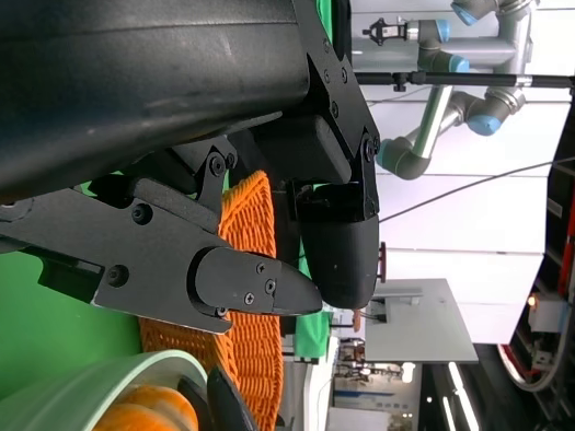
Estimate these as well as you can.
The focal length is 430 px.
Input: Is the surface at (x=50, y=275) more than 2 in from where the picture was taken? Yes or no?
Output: Yes.
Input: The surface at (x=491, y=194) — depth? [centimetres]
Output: 208 cm, roughly.
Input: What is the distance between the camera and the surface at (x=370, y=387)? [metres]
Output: Its depth is about 5.89 m.
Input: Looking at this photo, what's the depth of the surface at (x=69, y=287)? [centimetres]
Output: Around 9 cm.
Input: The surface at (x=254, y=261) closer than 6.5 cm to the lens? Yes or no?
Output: No.
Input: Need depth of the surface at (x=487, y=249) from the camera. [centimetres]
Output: It's 225 cm away.
